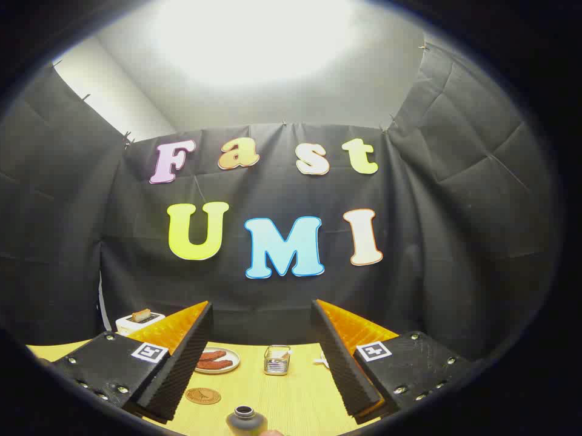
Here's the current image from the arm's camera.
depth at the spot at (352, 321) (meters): 0.109
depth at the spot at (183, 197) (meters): 0.929
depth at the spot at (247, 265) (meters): 0.809
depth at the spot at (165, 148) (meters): 1.088
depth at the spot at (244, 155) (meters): 1.043
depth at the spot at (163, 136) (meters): 1.126
